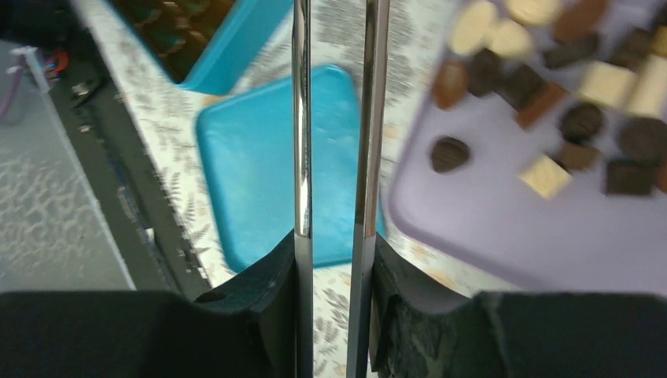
Question: How far is the surface at [528, 115] from me, looking through this camera? Tell me briefly.
Answer: The surface at [528, 115] sits 24.5 cm from the camera.

Question: Can you tell how far the surface at [182, 35] is from the camera? Use a full sentence.
Answer: From where the picture was taken, the surface at [182, 35] is about 31.7 cm away.

Question: Estimate the distance that separates the surface at [528, 115] and the surface at [292, 272]. Use a full sentence.
Answer: In the real scene, the surface at [528, 115] and the surface at [292, 272] are separated by 22.6 cm, point to point.

Question: Is the surface at [628, 31] at less than 45 cm from the camera?
Answer: yes

Question: Quick one: depth of the surface at [493, 60]? Use a full sentence.
Answer: The camera is separated from the surface at [493, 60] by 24.9 cm.

Question: Depth to the surface at [78, 134], please. Use a full sentence.
Answer: By my estimate, the surface at [78, 134] is 45.0 cm from the camera.

Question: From this vantage point, how far off is the surface at [169, 48]? Use a full sentence.
Answer: The estimated depth of the surface at [169, 48] from the camera is 32.3 cm.

Question: How far away does the surface at [292, 272] sit from the point where this was shot? Use a full sentence.
Answer: From where the picture was taken, the surface at [292, 272] is about 9.6 cm away.

